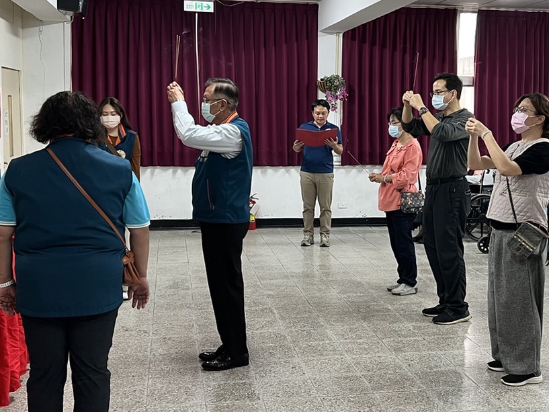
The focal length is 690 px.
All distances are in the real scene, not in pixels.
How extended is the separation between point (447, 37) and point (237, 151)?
606 centimetres

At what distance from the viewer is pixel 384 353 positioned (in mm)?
4042

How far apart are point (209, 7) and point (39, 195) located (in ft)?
19.6

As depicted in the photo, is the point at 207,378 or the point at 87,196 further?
the point at 207,378

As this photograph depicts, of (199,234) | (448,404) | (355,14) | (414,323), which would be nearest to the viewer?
(448,404)

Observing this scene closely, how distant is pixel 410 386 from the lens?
355 centimetres

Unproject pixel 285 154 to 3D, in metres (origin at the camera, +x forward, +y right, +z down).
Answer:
(8.72, 0.14, -0.66)

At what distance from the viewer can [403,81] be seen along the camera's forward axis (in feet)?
28.6

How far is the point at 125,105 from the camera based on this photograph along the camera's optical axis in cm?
832

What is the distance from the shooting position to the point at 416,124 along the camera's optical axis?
5.11m

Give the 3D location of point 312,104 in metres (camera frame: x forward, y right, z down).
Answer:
(8.69, 0.48, -1.30)

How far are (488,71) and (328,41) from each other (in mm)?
2138

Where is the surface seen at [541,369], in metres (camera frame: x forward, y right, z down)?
(3.75, 1.47, 0.90)

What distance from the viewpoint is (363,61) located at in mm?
8645

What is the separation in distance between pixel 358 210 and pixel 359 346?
486 centimetres

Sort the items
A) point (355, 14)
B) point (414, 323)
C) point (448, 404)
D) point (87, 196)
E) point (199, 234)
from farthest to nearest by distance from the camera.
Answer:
1. point (199, 234)
2. point (355, 14)
3. point (414, 323)
4. point (448, 404)
5. point (87, 196)

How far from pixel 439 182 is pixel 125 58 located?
16.5 ft

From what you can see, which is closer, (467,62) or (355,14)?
(355,14)

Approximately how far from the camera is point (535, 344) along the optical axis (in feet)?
11.5

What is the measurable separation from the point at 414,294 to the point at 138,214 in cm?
322

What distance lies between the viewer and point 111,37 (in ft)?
26.9

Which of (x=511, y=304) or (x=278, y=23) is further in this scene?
(x=278, y=23)

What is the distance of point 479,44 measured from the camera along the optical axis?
8720 millimetres
